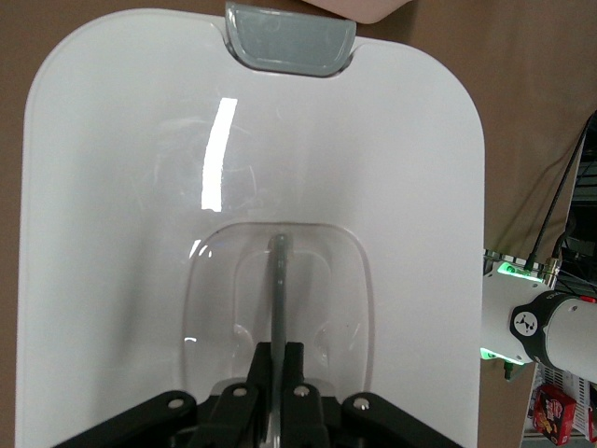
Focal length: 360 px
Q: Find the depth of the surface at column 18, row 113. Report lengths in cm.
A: 39.1 centimeters
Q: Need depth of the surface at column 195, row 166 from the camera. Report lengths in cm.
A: 18.4 centimeters
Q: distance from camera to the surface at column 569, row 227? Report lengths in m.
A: 0.754 meters
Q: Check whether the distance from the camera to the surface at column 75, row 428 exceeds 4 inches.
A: yes
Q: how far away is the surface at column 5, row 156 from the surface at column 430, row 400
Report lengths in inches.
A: 18.5 inches
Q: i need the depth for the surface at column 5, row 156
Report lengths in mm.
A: 389 millimeters
